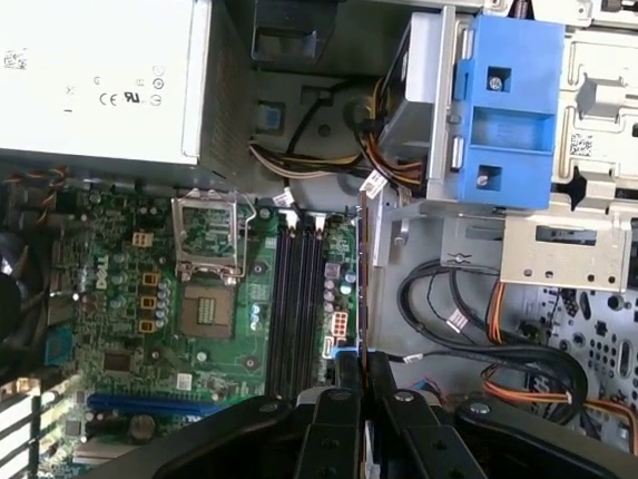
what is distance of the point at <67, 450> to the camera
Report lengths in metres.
0.348 m.
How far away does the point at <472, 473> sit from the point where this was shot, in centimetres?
7.9 cm.
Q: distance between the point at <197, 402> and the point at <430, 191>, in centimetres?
25.7 cm.
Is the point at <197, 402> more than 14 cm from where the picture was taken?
Yes.
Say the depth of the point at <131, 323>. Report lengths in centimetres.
34.7 cm.
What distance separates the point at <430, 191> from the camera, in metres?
0.201 m.
